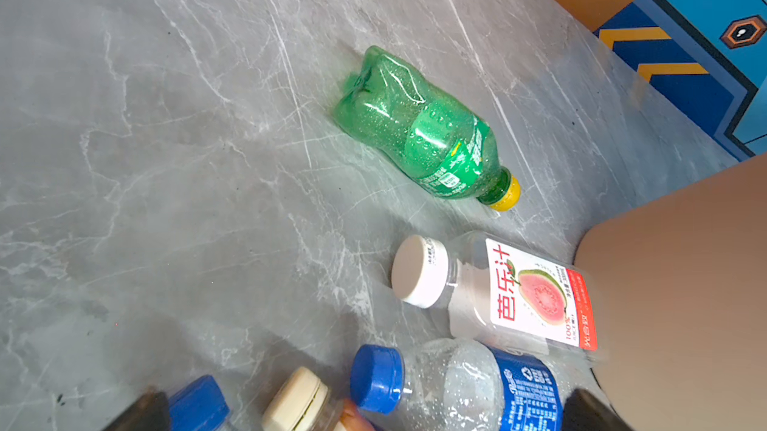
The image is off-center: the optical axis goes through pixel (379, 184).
Question: To reach the blue label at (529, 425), what x, y, z offset in m should be added to the fingertip position? Axes are the camera's: x right, y down, z forward.
Answer: 0.088, 0.072, 0.126

